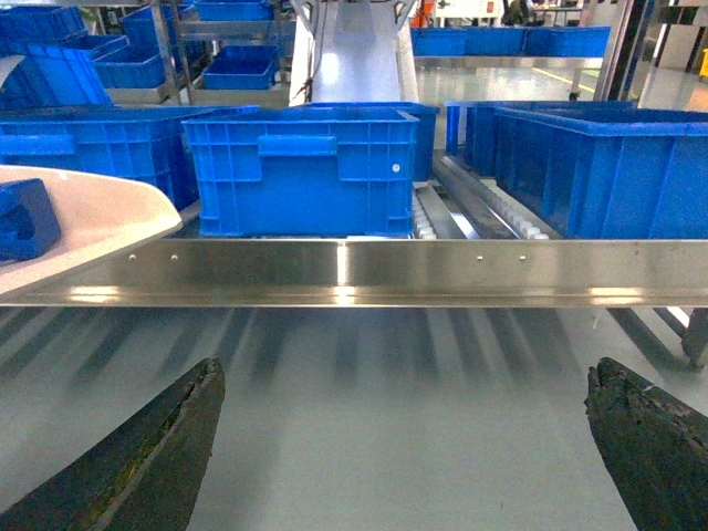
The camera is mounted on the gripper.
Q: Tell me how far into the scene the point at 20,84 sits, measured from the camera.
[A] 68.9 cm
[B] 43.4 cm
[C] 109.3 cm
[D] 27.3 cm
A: [C] 109.3 cm
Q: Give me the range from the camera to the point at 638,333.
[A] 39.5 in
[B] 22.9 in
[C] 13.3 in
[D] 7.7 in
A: [A] 39.5 in
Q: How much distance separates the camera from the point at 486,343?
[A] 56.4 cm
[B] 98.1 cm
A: [B] 98.1 cm
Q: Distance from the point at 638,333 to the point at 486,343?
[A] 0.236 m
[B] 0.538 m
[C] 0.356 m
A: [C] 0.356 m
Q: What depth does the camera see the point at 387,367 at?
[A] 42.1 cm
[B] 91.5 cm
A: [B] 91.5 cm
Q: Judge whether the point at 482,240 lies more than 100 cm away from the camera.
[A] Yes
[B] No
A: [B] No
